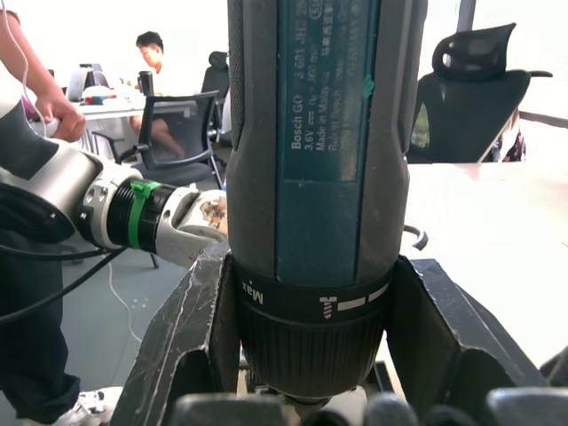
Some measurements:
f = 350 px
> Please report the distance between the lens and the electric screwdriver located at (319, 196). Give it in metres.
0.063 m
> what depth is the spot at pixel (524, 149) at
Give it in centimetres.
110.7 cm
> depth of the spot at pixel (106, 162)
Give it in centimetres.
28.0 cm
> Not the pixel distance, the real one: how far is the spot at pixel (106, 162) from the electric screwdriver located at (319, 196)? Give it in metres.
0.268 m
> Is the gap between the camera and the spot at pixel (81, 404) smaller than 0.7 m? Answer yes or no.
no
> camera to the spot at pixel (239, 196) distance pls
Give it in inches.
2.7 in
